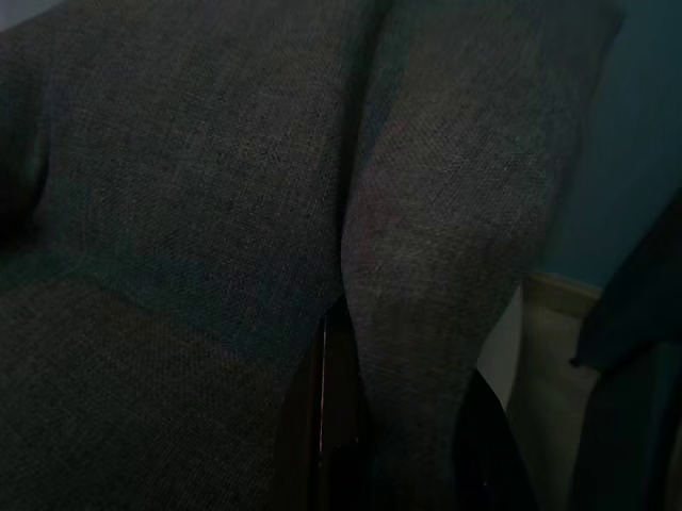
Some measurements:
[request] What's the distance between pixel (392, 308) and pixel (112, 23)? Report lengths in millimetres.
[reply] 114 millimetres
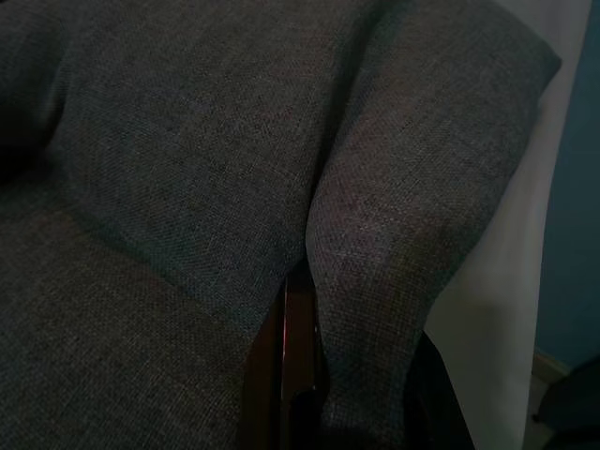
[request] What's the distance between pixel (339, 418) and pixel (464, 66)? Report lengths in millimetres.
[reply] 95 millimetres
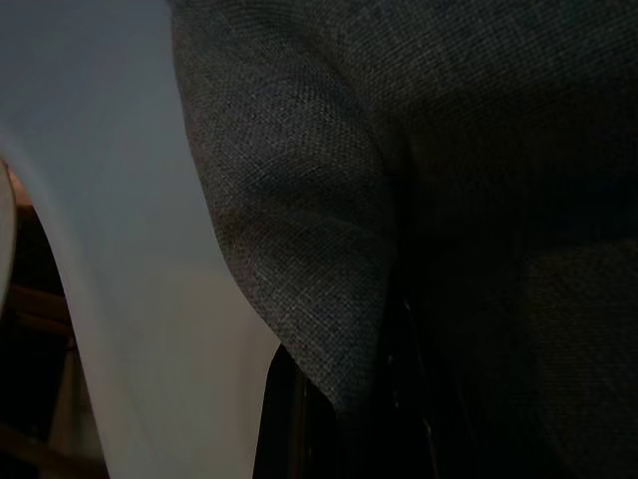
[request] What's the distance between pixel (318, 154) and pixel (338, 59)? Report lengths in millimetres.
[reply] 19 millimetres
